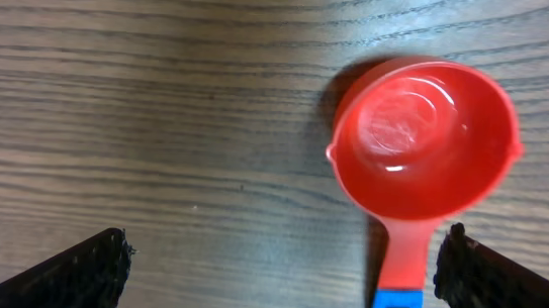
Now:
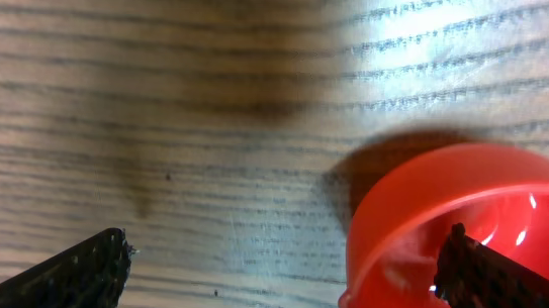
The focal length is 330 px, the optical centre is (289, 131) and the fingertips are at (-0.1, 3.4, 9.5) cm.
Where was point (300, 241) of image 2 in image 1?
[302, 145]
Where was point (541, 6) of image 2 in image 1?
out of view
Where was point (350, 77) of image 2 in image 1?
[334, 24]
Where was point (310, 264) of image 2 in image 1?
[309, 162]
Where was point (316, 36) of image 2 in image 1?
out of view
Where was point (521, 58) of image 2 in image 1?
[444, 9]
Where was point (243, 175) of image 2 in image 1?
[263, 94]
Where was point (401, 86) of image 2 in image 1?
[368, 29]
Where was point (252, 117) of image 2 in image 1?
[270, 52]
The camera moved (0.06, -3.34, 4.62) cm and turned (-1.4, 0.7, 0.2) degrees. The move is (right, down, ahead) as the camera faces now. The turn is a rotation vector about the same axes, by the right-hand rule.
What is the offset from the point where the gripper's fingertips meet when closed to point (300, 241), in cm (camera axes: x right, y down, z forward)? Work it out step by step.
Same point in image 1: (302, 145)
Lens distortion: small
Without the rotation = (302, 145) rotated by (1.4, -0.7, -0.2) degrees = (298, 137)
Shift in y = 137 - 241 = -104 px
Pixels from centre = 137 - 131 = 6 px
Depth = (focal length * move down - pixels from centre * move ahead) / shift = (330 * (-3.34) - 6 * 4.62) / (-104) = (-1102.2 - 27.72) / (-104) = -1129.92 / (-104) = 10.9 cm
Right of the camera = (x - centre x) * depth / focal length = (300 - 289) * 10.9 / 330 = 0.4 cm
Down from the camera = (y - centre y) * depth / focal length = (241 - 131) * 10.9 / 330 = 3.6 cm
Offset = (right, down, depth) - fingertips = (0.4, 3.6, 10.9) - (-0.1, 3.4, 9.5) = (0.5, 0.2, 1.4) cm
Would closing now pinch that exact spot? maybe
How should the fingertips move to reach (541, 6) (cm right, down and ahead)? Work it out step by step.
Same point in image 1: out of view, so can't triangulate
Estimated depth: about 8.0 cm
Right of the camera = (x - centre x) * depth / focal length = (541 - 289) * 8.0 / 330 = 6.1 cm
Down from the camera = (y - centre y) * depth / focal length = (6 - 131) * 8.0 / 330 = -3.0 cm
Offset = (right, down, depth) - fingertips = (6.1, -3.0, 8.0) - (-0.1, 3.4, 9.5) = (6.2, -6.4, -1.5) cm
Would closing now pinch that exact spot? no
